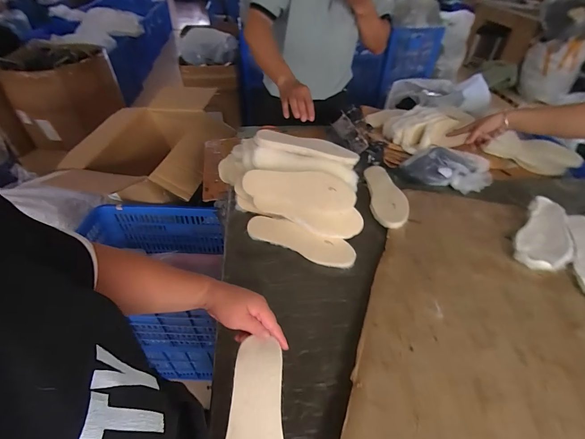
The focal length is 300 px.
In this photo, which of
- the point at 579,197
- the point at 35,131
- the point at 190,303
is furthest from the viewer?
the point at 35,131

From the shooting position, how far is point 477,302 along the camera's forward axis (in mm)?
604

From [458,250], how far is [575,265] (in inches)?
8.98

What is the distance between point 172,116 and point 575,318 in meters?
1.49

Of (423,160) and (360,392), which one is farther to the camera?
(423,160)

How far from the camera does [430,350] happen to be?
533 mm

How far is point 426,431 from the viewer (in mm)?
439

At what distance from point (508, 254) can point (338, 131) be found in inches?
27.94

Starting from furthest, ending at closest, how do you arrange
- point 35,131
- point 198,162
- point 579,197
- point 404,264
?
point 35,131, point 198,162, point 579,197, point 404,264

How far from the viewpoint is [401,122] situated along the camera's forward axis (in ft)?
3.36

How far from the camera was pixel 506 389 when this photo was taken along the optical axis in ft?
1.56

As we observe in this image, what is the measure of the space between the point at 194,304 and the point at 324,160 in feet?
1.61

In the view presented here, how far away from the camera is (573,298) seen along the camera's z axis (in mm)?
597

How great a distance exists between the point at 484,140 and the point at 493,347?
67.8cm

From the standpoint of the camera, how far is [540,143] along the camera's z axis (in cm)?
102.0

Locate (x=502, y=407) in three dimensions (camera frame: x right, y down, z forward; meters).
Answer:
(0.318, 0.286, 0.457)

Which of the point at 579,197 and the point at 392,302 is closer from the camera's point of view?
the point at 392,302

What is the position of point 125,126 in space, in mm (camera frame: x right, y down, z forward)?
(-757, -422, 1365)

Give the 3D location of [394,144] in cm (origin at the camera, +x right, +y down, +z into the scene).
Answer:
(35.1, -25.7, 103.2)

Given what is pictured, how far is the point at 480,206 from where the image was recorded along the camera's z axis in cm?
81.3

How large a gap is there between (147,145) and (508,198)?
1440 millimetres

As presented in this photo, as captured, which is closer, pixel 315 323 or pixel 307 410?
pixel 307 410

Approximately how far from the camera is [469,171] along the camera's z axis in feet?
2.98
